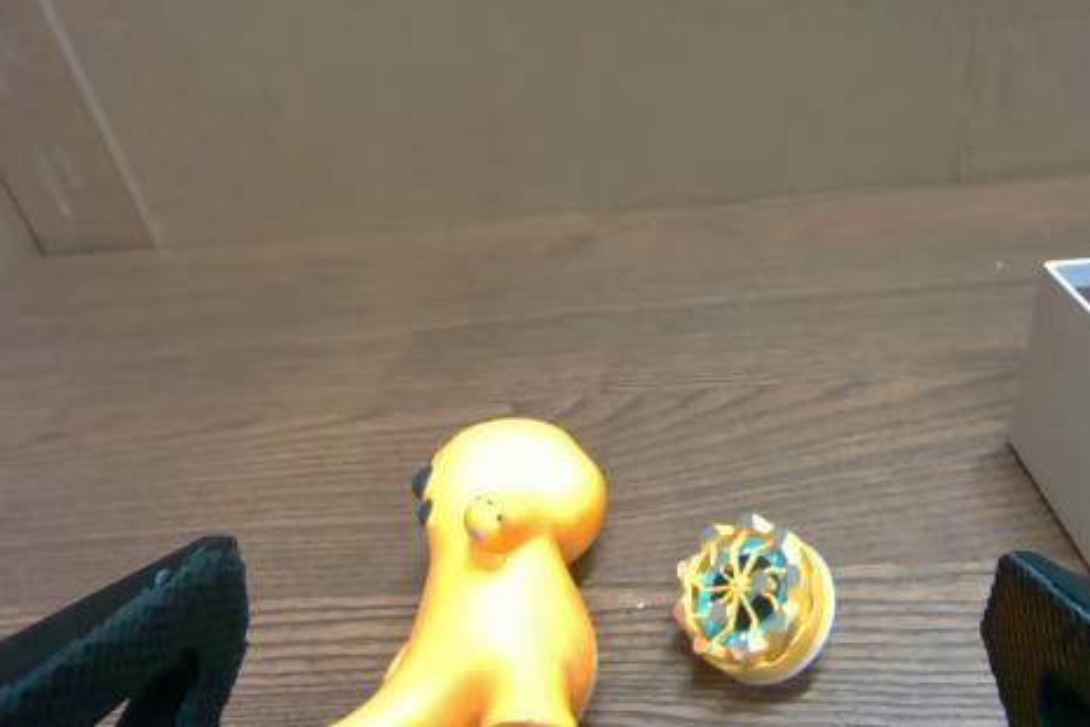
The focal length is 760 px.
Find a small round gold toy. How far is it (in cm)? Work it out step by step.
Location: (755, 606)
Edge pixels: (697, 555), (820, 653)
Size in the image = √((820 − 697)² + (653 − 555)²) = 157 px
Real size ≈ 5.0 cm
Distance from the camera = focal length × real size ÷ size in the image = 760 × 5.0 ÷ 157 = 24.2 cm
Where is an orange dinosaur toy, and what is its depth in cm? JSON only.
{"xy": [495, 660], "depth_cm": 20.3}
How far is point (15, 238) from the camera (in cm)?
64.4
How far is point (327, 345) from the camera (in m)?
0.474
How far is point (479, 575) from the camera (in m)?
0.224
